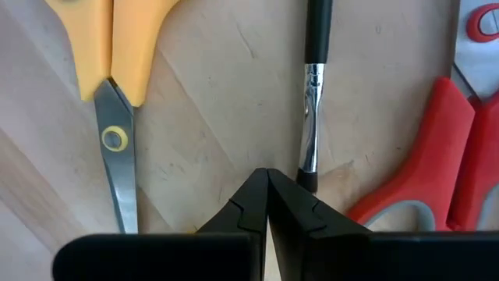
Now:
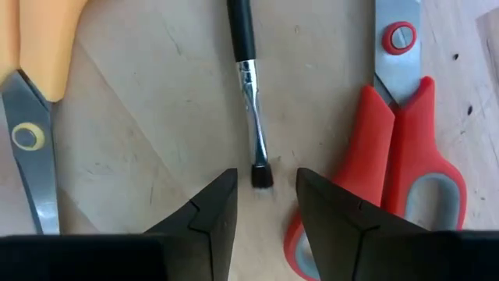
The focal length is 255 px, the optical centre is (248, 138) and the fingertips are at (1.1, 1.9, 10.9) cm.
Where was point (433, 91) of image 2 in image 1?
out of view
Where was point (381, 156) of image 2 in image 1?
[454, 157]
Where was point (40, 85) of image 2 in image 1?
[126, 91]
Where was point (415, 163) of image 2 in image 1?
[495, 167]
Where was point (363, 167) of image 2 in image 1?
[431, 170]
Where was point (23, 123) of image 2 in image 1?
[111, 127]
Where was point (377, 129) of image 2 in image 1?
[452, 126]
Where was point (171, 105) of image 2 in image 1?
[241, 109]
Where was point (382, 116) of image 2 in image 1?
[459, 111]
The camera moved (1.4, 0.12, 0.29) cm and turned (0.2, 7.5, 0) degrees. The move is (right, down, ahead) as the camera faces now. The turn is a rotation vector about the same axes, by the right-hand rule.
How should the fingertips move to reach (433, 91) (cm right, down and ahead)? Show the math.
Same point in image 1: out of view, so can't triangulate
Depth ~ 9.1 cm
Right of the camera ~ 6.8 cm
Down from the camera ~ -1.7 cm
From the fingertips = (right, down, depth) - fingertips = (6.8, -1.7, 9.1) - (1.1, 1.9, 10.9) = (5.7, -3.6, -1.8) cm
Would the fingertips close on that exact spot? no
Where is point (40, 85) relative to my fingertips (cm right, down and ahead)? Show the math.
Same point in image 1: (126, 91)
Lens distortion: small
With the camera's turn undone = (126, 91) rotated by (-0.2, -7.5, 0) degrees = (82, 88)
Parallax in x = 82 - 40 = 42 px
Pixels from centre = 82 - 248 = -166 px
Depth = (focal length * move right - pixels from centre * move ahead) / parallax = (255 * 1.4 - (-166) * 0.29) / 42 = (357 - (-48.14)) / 42 = 405.14 / 42 = 9.6 cm
Right of the camera = (x - centre x) * depth / focal length = (40 - 248) * 9.6 / 255 = -7.8 cm
Down from the camera = (y - centre y) * depth / focal length = (85 - 138) * 9.6 / 255 = -2.0 cm
From the fingertips = (right, down, depth) - fingertips = (-7.8, -2.0, 9.6) - (1.1, 1.9, 10.9) = (-8.9, -3.9, -1.3) cm
Would the fingertips close on that exact spot? no
